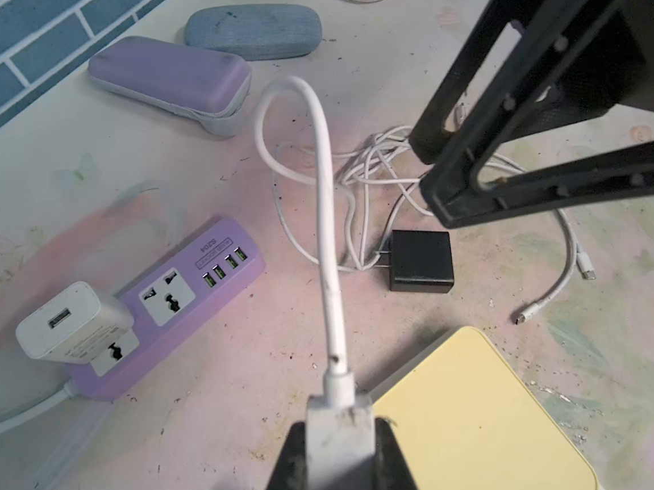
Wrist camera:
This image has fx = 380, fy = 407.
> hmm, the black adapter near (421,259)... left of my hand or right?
Right.
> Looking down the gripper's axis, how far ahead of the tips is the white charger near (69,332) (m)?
Approximately 0.113 metres.
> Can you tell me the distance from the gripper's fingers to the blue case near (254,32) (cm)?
Approximately 42.6 centimetres.
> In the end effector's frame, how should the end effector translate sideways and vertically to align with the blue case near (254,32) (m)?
0.096 metres left, then 0.059 metres up.
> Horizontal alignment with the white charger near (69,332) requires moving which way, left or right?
Left.
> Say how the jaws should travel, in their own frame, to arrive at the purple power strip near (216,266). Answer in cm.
9.9 centimetres left, then 9.2 centimetres down, then 19.6 centimetres forward.
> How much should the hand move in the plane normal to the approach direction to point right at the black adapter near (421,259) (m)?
0.069 metres right, then 0.092 metres down.
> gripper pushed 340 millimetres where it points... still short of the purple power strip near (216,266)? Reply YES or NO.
NO.
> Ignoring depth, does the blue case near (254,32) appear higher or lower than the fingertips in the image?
Higher.
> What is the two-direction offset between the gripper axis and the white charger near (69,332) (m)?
0.164 metres left, then 0.079 metres down.
